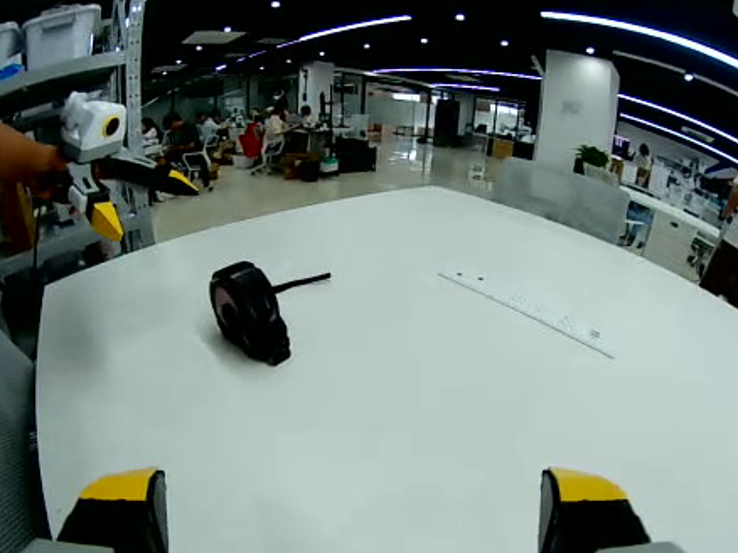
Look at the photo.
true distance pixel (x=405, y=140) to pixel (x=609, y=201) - 5.32 meters
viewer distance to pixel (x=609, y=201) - 0.87 meters
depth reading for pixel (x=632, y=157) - 4.73 meters
